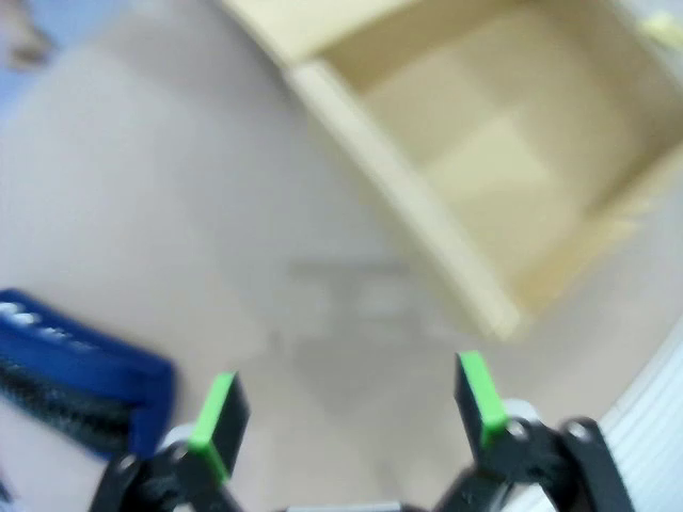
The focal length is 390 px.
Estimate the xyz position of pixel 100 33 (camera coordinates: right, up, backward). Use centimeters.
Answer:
(-25.2, 23.8, -29.6)

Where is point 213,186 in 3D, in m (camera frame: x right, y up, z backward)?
(-0.095, 0.056, -0.272)

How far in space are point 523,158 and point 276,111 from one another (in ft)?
0.628

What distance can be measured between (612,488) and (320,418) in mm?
213

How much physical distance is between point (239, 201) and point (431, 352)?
6.79 inches

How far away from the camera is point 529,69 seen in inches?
10.76

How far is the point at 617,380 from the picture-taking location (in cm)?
25.1

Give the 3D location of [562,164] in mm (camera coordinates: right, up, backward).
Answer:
(174, 76, -265)

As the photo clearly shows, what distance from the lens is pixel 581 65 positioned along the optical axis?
0.270 meters

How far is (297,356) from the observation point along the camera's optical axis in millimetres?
258

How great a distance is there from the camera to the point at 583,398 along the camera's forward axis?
25.1 centimetres

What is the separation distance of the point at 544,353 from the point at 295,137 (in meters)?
0.245

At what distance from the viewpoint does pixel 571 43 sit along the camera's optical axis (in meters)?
0.264

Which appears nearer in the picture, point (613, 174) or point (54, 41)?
point (613, 174)

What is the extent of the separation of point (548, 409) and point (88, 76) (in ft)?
1.648

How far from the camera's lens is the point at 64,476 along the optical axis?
245 millimetres

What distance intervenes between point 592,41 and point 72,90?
0.481m

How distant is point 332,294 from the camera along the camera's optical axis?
26.2cm

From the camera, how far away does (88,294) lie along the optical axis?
26.4 cm

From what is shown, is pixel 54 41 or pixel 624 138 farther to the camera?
pixel 54 41
